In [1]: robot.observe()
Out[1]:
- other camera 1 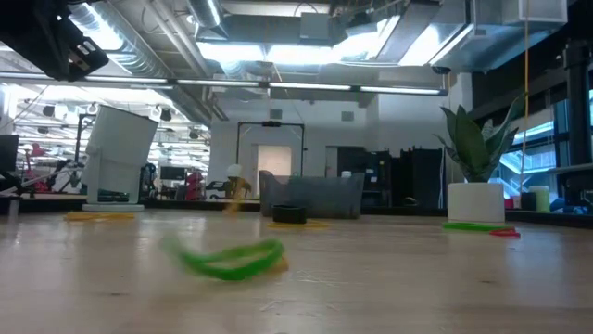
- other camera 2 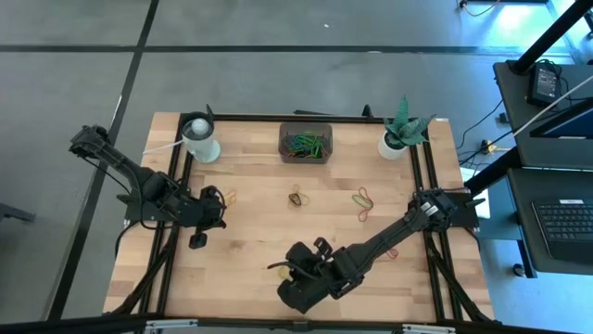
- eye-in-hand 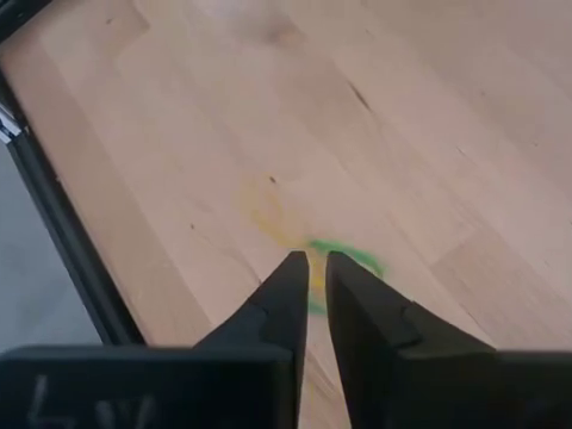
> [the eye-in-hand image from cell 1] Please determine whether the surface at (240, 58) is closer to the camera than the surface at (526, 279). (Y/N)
N
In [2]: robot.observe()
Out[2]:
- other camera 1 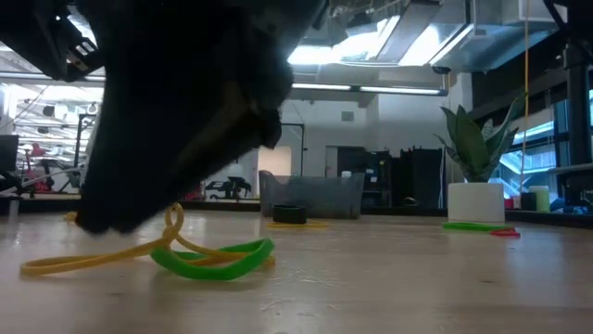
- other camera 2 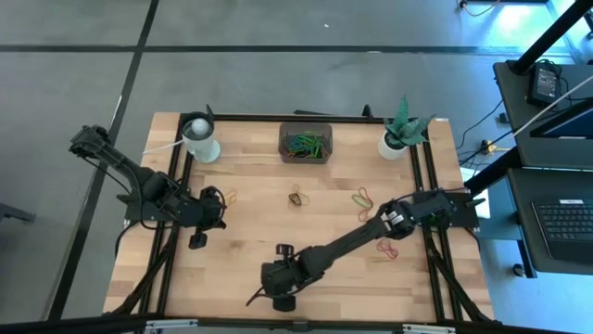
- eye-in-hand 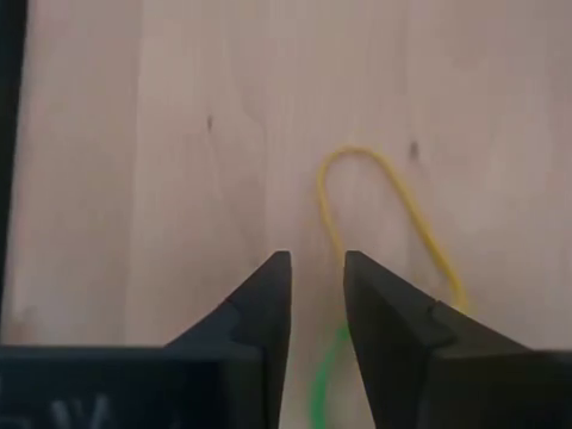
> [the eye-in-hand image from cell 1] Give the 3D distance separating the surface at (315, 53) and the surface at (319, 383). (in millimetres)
240
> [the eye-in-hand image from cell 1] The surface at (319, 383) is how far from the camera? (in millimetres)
247
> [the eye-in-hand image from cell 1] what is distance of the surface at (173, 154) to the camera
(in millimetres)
307
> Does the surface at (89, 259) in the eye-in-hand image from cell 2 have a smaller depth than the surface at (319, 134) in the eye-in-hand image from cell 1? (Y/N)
Y
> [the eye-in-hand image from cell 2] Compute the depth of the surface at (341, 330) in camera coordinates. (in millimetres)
124
